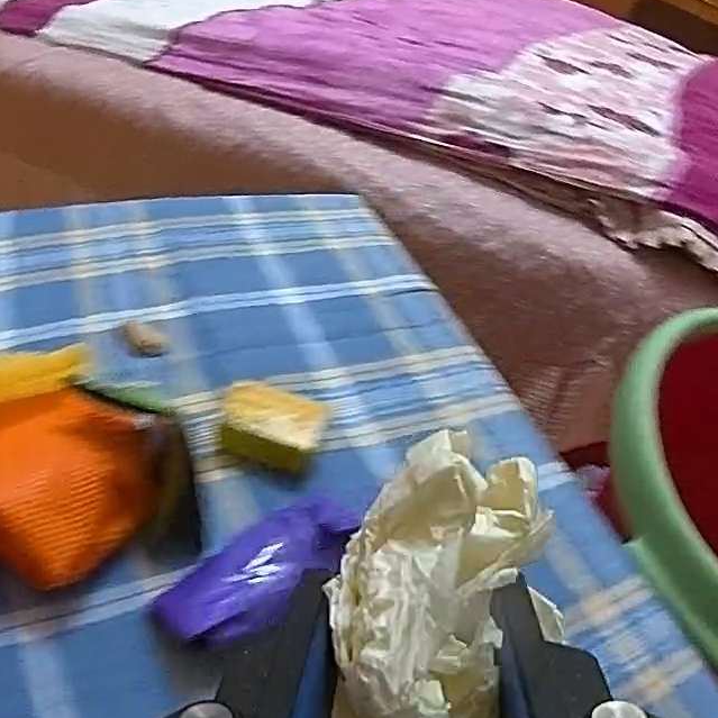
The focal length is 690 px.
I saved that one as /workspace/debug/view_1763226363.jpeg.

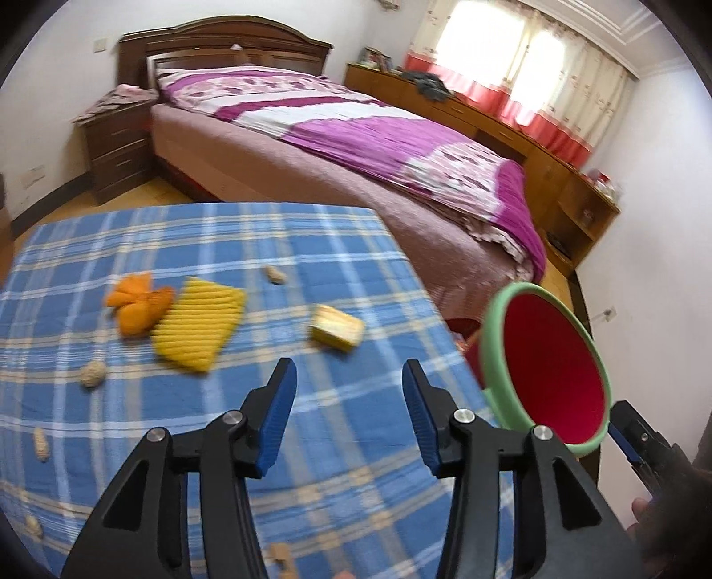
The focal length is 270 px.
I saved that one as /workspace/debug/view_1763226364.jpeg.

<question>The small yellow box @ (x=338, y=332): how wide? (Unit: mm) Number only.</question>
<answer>45</answer>
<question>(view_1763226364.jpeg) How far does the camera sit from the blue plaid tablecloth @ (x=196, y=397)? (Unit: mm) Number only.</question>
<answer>166</answer>
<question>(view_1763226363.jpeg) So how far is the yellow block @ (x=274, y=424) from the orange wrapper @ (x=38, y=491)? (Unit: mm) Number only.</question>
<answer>99</answer>
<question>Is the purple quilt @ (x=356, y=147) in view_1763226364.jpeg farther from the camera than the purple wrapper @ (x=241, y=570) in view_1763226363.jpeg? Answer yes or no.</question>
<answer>Yes</answer>
